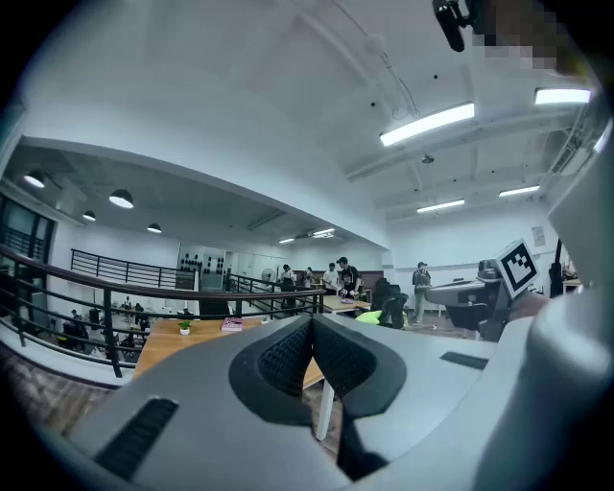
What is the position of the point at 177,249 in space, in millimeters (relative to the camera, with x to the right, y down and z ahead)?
(-5788, 256, 5111)

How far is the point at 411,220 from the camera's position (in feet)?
14.72

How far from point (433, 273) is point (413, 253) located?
0.96 m

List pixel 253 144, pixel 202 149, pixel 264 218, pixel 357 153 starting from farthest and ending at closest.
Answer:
pixel 264 218
pixel 357 153
pixel 253 144
pixel 202 149

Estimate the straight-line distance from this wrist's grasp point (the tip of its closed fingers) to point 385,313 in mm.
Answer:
1511

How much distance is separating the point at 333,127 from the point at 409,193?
9.666ft

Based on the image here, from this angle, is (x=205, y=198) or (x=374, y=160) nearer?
(x=374, y=160)

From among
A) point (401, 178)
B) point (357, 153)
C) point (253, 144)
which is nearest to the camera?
point (253, 144)

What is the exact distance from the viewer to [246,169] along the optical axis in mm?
1535

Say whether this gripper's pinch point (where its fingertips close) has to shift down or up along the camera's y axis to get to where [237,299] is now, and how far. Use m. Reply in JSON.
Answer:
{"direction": "down", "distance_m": 0.523}

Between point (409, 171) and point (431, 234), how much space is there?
8.408ft

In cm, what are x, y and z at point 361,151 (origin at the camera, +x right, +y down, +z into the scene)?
(108.2, -188.7, 257.8)

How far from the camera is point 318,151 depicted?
2.57m

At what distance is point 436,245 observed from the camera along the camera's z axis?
3863 millimetres

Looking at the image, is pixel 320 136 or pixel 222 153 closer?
pixel 222 153

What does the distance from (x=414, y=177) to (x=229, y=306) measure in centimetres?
777.9

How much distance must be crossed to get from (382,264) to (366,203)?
243.4 cm

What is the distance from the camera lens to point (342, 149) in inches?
100.89

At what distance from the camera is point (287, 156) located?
6.667 feet

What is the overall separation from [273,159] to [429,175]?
11.713 feet

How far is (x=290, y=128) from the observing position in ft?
6.84

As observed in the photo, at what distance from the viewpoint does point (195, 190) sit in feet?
11.85

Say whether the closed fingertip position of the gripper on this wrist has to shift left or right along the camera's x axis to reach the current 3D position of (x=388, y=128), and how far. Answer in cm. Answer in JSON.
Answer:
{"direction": "right", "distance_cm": 137.6}

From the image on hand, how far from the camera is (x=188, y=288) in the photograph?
17.585 ft

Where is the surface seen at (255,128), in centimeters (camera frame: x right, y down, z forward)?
(-74.3, -163.1, 166.6)

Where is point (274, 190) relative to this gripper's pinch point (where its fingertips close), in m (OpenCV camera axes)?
(-0.441, -0.752, 1.681)

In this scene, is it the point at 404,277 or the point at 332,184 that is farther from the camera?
the point at 404,277
